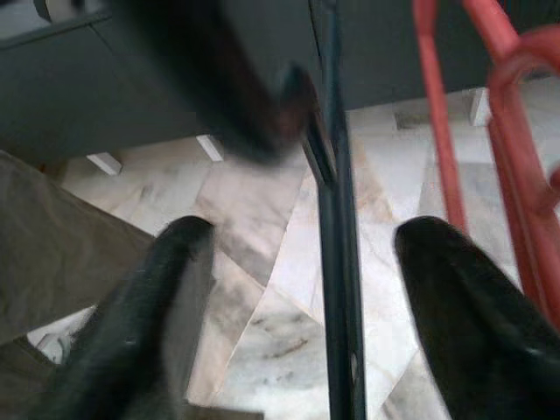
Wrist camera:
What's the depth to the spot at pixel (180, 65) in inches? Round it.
2 in
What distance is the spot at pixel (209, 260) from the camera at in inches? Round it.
4 in
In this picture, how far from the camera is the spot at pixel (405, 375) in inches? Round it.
28 in
